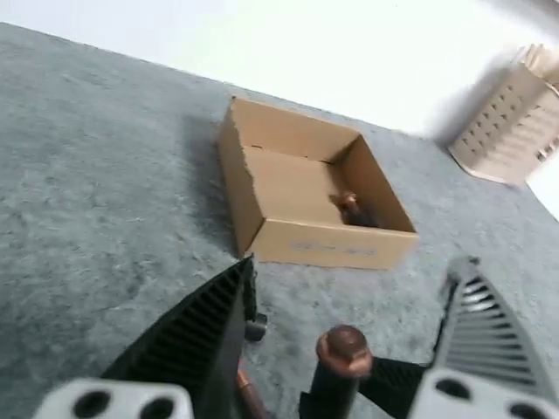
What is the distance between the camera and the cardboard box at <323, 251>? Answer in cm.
32.2 centimetres
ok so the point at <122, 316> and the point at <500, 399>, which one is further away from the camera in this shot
the point at <122, 316>
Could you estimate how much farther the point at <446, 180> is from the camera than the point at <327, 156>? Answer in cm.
12.5 centimetres
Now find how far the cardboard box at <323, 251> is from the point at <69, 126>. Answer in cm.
23.4 centimetres
